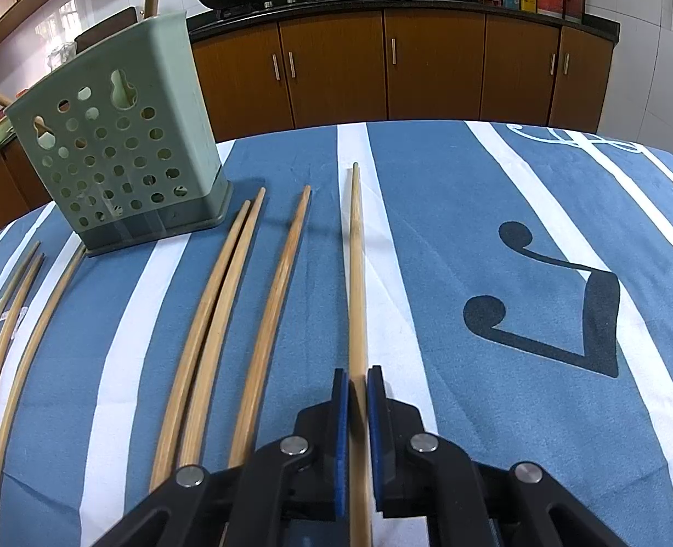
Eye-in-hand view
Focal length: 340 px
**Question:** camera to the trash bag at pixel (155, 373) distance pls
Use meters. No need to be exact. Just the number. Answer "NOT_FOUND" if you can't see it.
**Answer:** NOT_FOUND

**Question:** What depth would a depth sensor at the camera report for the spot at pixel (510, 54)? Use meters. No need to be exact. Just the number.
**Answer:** 1.04

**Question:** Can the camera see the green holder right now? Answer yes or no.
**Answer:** Yes.

